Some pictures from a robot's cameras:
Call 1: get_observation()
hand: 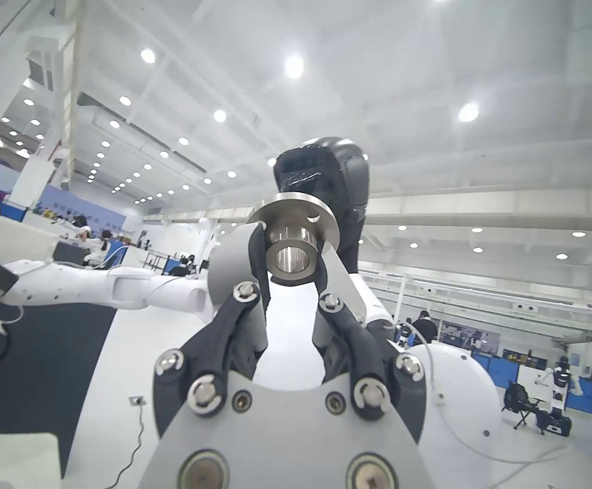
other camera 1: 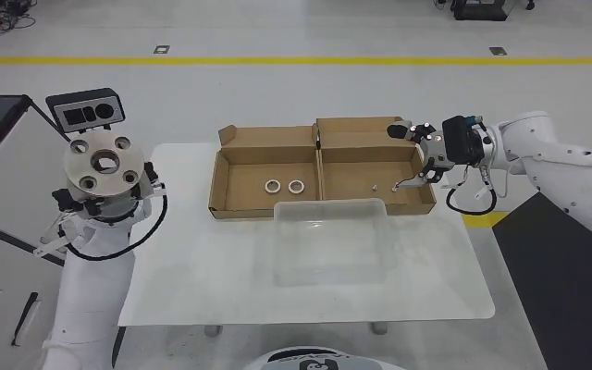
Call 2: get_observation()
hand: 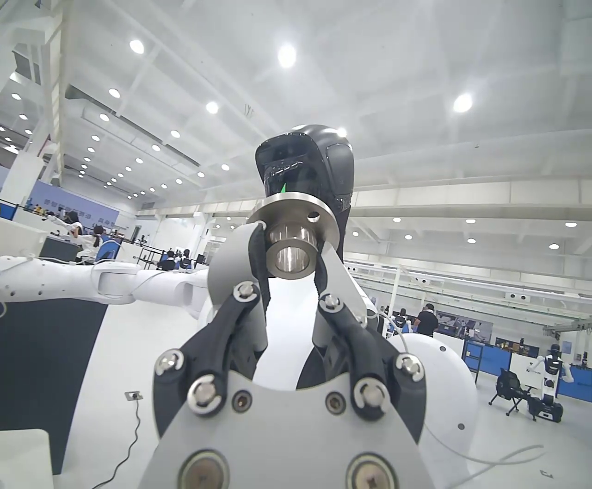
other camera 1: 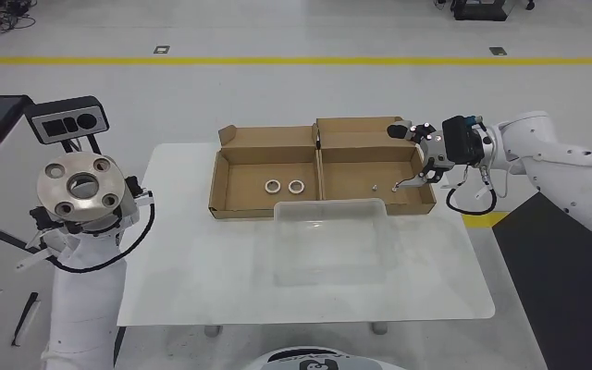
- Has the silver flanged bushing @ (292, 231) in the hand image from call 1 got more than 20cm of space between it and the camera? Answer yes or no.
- No.
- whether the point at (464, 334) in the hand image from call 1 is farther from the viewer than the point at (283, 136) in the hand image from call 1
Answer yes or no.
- Yes.
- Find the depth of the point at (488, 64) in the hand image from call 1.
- 329cm.
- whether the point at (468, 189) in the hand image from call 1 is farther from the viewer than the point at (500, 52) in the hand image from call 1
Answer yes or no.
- Yes.
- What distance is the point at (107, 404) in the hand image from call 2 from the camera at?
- 155cm.
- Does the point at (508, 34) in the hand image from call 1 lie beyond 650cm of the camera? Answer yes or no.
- No.
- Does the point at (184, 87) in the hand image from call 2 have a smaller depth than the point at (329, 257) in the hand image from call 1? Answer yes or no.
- No.
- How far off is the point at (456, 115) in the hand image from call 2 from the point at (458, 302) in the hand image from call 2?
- 609cm.
